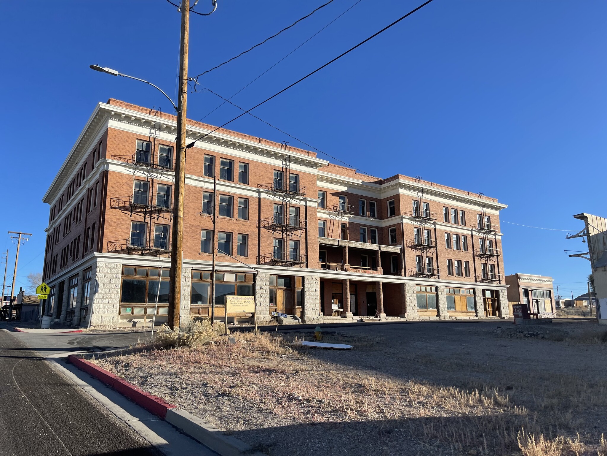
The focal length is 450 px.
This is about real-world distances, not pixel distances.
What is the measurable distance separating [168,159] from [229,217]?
6738mm

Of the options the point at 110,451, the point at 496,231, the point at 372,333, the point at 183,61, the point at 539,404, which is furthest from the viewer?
the point at 496,231

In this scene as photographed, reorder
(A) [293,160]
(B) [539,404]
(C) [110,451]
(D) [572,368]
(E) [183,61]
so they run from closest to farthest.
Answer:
(C) [110,451] → (B) [539,404] → (D) [572,368] → (E) [183,61] → (A) [293,160]

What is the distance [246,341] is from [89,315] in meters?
20.0

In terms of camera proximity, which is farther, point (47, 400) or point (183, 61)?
point (183, 61)

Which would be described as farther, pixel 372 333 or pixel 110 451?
pixel 372 333

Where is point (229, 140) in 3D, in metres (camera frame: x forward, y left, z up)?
(38.22, 6.28, 7.38)

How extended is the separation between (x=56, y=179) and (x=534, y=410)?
53.6 metres

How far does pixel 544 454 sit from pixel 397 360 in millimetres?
8121

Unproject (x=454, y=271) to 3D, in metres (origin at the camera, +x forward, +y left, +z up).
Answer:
(54.47, -18.27, -5.22)

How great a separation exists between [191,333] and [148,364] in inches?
99.6

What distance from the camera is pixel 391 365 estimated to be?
11656mm

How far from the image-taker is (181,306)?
33.8 m

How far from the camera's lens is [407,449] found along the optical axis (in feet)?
17.4

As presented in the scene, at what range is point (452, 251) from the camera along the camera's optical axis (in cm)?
5484

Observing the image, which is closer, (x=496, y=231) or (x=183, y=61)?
(x=183, y=61)

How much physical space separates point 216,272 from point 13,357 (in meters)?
22.3

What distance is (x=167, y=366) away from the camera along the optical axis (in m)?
11.2

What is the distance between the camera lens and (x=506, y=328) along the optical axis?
25.4 metres

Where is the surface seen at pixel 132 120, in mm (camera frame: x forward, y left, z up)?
(34031, 12938, 8077)

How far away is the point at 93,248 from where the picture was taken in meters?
33.4

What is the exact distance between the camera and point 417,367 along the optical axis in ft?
37.4

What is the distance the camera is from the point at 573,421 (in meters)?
6.27
